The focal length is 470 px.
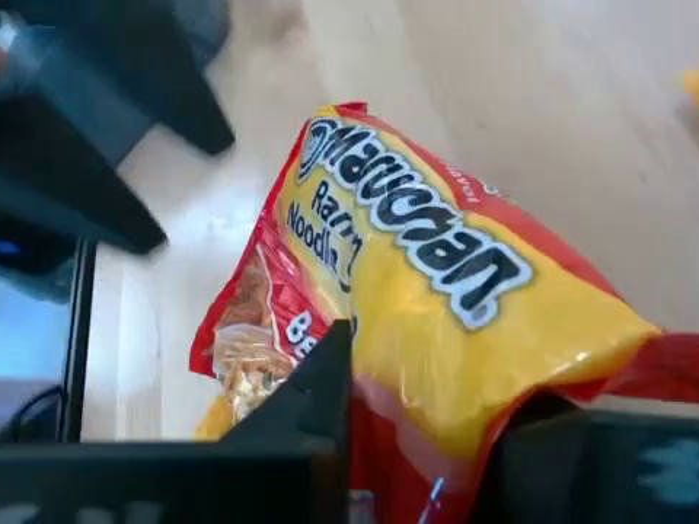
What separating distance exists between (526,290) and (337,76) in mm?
182

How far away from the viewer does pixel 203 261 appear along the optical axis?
254 mm

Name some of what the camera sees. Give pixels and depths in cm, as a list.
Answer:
- red-banded Maruchan packet [430, 328]: 7.8 cm

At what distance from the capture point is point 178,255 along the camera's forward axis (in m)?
0.274

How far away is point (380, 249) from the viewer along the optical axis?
9.7 centimetres

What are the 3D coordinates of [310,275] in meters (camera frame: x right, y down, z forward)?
(-0.010, 0.004, 0.122)

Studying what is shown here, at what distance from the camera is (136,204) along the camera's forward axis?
0.432 feet

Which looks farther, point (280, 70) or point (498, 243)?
point (280, 70)

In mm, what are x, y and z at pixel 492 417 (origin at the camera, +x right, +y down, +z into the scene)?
(19, 21, 64)

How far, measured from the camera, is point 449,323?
0.250 ft

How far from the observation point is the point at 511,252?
81 mm

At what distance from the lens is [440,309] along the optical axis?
0.259 ft

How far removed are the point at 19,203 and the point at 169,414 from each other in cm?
14.5

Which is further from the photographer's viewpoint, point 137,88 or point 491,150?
point 491,150

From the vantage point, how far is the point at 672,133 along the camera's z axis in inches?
5.00

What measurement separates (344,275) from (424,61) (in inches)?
4.87

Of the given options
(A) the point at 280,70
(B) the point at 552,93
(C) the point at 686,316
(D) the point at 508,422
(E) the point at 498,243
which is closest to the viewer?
(D) the point at 508,422
